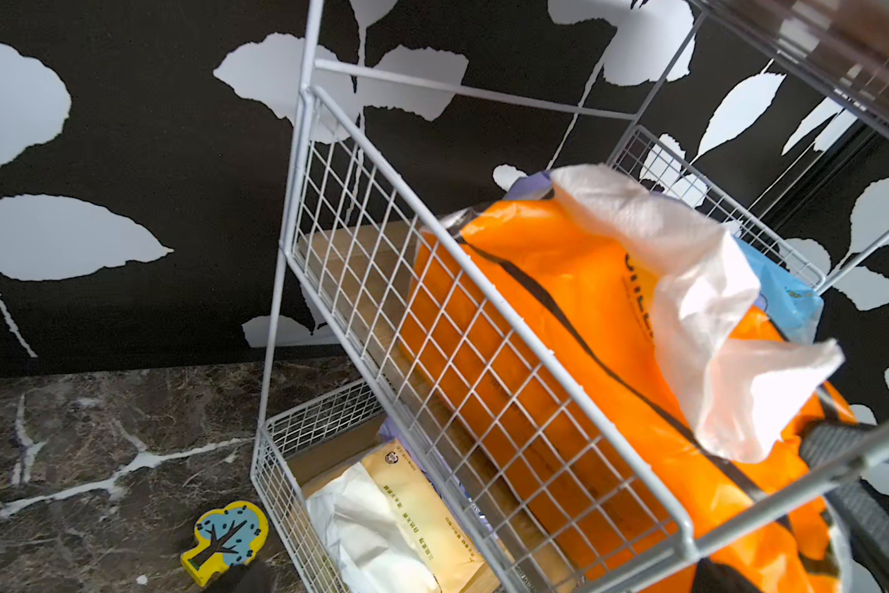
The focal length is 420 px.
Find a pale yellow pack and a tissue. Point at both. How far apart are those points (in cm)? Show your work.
Pale yellow pack: pixel (438, 520), depth ≈ 33.8 cm
Tissue: pixel (697, 319), depth ≈ 12.2 cm
Difference across the image ≈ 17.2 cm
Depth difference = 33.8 - 12.2 = 21.6 cm
Straight-line distance = sqrt(difference across the image^2 + depth difference^2) = sqrt(17.2^2 + 21.6^2) = 27.6 cm
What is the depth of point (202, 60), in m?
0.262
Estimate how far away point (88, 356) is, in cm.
36.6
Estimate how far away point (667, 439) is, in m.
0.123
